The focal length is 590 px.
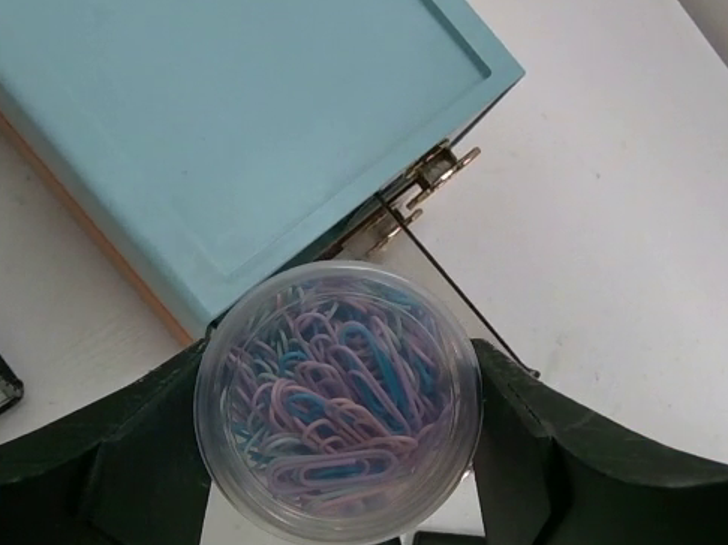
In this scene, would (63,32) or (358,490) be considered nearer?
(358,490)

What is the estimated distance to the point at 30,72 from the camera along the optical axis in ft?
0.608

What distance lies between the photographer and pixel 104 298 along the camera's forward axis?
313 millimetres

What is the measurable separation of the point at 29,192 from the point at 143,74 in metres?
0.161

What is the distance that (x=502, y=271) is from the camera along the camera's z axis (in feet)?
1.255

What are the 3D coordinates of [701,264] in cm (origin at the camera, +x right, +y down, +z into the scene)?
(24.9, -0.6, 42.9)

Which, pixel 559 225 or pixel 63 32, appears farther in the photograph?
pixel 559 225

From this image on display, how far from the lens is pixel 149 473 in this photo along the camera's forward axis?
9.6 cm

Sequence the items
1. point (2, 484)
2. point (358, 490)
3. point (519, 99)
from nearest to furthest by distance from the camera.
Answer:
point (2, 484) → point (358, 490) → point (519, 99)

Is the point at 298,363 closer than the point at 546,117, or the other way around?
the point at 298,363

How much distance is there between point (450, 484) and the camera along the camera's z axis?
0.396 feet

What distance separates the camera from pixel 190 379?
0.392 ft

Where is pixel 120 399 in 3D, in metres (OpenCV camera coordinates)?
(-0.043, 0.022, 0.102)

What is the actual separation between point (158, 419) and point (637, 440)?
77 millimetres

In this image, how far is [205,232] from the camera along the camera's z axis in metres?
0.190

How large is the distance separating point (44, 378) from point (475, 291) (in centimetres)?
25.1

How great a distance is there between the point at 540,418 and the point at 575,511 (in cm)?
2.2

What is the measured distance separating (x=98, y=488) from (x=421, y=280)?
0.978ft

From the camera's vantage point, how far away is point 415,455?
0.398 feet

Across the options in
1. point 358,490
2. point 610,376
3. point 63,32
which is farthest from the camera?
point 610,376

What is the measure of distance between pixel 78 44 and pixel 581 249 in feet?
1.075

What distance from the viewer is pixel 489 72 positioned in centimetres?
23.3

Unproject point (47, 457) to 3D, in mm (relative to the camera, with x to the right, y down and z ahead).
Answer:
(-42, 24, 76)
